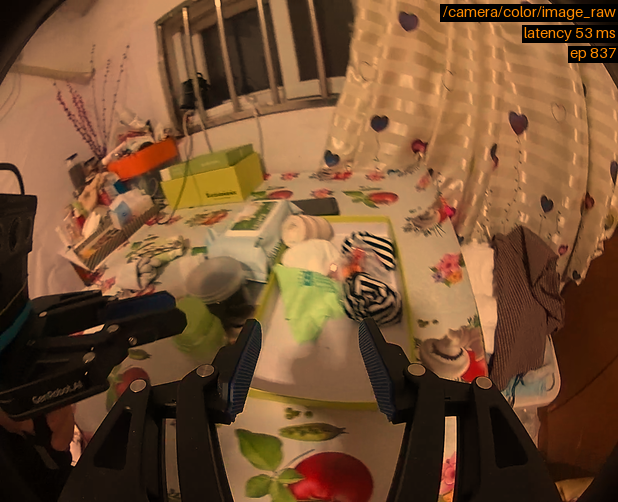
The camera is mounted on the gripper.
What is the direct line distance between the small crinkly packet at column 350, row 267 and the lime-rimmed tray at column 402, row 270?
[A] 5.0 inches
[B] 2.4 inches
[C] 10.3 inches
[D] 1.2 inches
B
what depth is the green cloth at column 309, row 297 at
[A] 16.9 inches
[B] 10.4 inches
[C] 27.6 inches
B
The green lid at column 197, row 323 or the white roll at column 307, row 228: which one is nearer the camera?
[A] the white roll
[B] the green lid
B
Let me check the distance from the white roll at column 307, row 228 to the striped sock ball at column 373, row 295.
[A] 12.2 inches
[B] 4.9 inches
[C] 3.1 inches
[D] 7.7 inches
B
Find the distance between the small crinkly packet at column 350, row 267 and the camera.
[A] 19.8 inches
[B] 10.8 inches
B
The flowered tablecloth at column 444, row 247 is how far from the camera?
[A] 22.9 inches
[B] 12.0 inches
B
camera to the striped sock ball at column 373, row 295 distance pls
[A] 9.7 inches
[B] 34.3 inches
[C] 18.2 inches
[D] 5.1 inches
A
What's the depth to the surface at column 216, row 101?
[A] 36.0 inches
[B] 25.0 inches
B
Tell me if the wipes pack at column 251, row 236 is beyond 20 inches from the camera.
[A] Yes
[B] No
B
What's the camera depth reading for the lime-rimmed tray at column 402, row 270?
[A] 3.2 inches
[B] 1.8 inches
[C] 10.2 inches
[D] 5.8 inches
C
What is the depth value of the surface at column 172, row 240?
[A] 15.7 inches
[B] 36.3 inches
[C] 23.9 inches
A
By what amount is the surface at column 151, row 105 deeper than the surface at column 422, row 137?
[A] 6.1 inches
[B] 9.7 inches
A
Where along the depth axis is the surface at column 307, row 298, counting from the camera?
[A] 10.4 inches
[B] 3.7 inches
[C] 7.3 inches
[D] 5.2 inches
A
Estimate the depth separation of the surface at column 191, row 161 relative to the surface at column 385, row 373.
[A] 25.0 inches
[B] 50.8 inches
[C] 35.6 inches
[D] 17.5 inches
D
